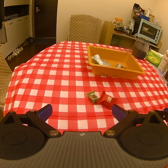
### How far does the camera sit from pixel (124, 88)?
0.387 meters

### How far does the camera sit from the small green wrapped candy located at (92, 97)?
0.315 meters

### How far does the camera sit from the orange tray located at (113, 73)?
0.409 meters

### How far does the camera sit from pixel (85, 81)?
0.384 meters

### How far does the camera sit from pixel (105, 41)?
1.273 meters

